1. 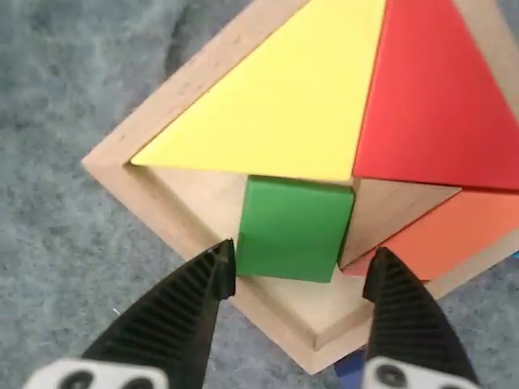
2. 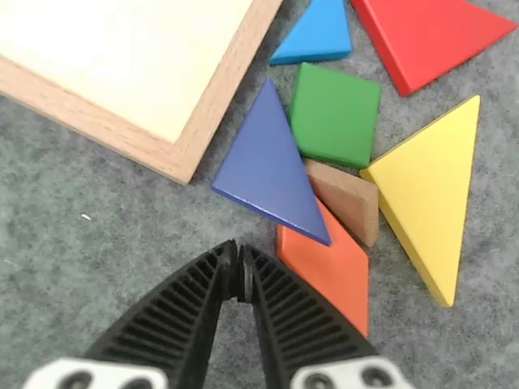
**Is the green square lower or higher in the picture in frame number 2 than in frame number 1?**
Higher.

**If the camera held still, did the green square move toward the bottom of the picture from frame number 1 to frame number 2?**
No.

